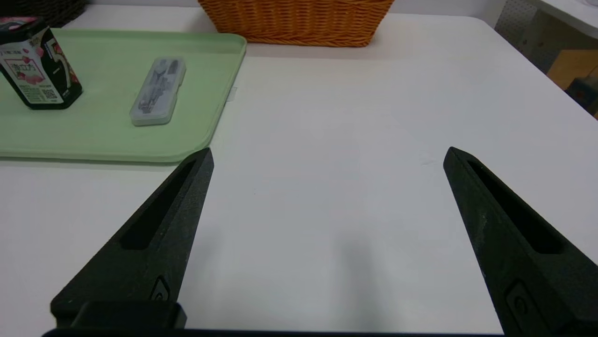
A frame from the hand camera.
Question: Looking from the camera, how much further away is pixel (507, 20) than the orange basket located at (299, 21)?
Answer: 421mm.

Question: How far into the scene is the tray located at (196, 136), counting from the camera?
Answer: It's 286mm away.

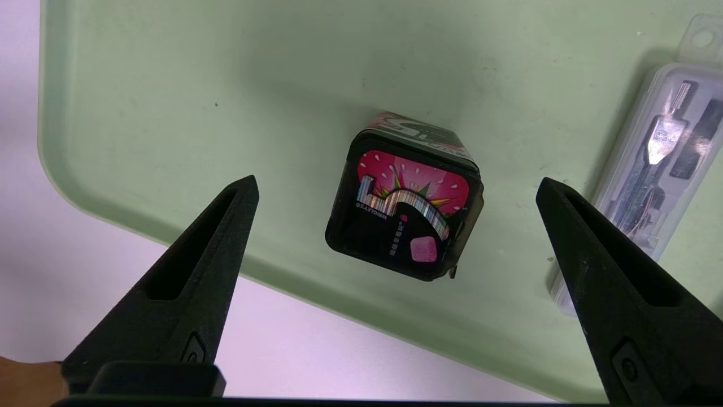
Question: Looking from the camera, how much further away is pixel (266, 213) than the little black drink carton located at (404, 214)?
Answer: 96mm.

Question: How far into the scene is pixel (25, 63), counting from the camera?
Answer: It's 201mm away.

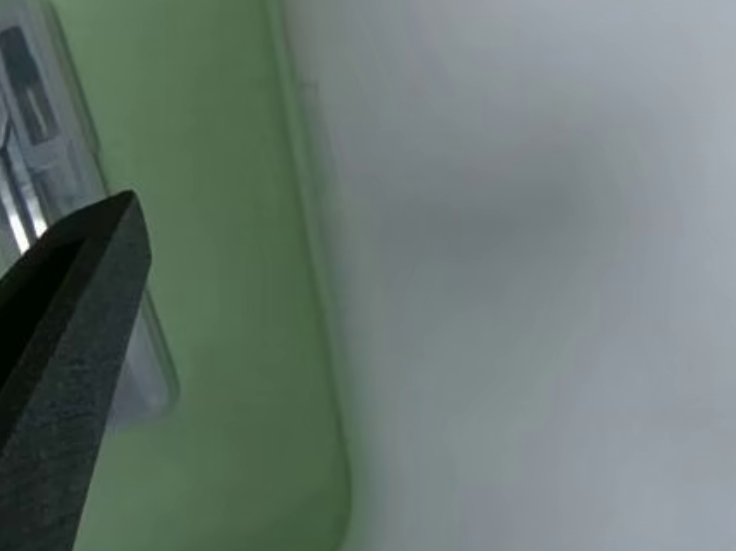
Question: How far into the scene is pixel (297, 446), counting from the camera?
Answer: It's 311mm away.

